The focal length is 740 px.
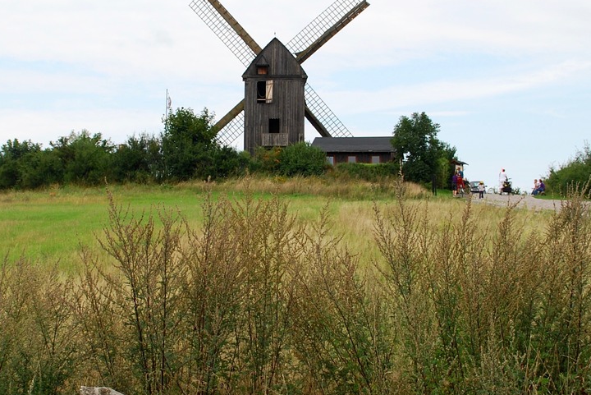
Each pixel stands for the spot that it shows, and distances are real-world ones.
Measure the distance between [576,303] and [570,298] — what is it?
50mm

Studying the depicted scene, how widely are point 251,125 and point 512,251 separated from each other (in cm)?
4043

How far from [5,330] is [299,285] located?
2.33m

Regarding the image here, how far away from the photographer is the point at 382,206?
18548 mm

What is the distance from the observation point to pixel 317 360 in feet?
18.0

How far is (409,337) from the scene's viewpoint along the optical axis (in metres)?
4.83

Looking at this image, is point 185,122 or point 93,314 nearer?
point 93,314

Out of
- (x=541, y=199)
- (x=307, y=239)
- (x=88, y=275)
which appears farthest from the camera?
(x=541, y=199)

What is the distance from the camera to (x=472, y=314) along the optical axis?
5026 millimetres

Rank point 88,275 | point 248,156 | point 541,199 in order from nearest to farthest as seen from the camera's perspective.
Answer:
1. point 88,275
2. point 541,199
3. point 248,156

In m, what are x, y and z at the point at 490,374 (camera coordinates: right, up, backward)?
(1.15, -1.04, -4.46)

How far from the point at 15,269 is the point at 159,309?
6.86 feet

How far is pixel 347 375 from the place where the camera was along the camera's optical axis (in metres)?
5.38

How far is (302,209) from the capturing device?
2164 centimetres

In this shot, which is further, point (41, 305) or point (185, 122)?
point (185, 122)

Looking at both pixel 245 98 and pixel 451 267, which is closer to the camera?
pixel 451 267

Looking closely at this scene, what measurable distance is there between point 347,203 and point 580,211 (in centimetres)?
2245

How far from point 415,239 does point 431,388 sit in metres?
1.59

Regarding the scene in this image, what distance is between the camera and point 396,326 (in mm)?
5258

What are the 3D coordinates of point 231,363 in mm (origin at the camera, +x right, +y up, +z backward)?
(-482, -1231, -5490)

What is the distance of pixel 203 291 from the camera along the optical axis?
5346mm

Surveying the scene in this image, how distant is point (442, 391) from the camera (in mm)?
5094

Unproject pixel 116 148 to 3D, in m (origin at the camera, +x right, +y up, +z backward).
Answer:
(-10.86, 2.99, -44.16)
